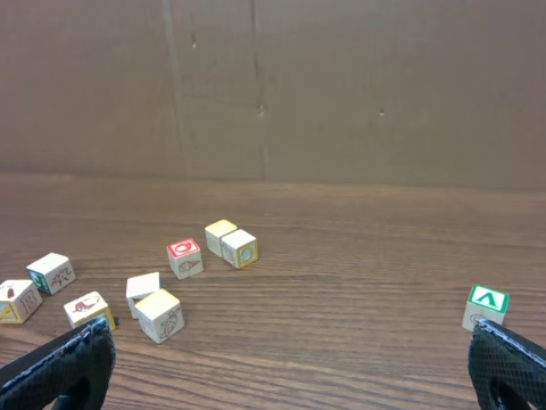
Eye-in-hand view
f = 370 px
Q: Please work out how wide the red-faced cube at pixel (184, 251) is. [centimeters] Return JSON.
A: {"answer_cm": 3.4}
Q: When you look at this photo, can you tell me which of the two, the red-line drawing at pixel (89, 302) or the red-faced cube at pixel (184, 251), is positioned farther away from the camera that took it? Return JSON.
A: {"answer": "red-faced cube"}
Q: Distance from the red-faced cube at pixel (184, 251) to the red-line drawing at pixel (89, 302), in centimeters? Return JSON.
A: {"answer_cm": 10.5}
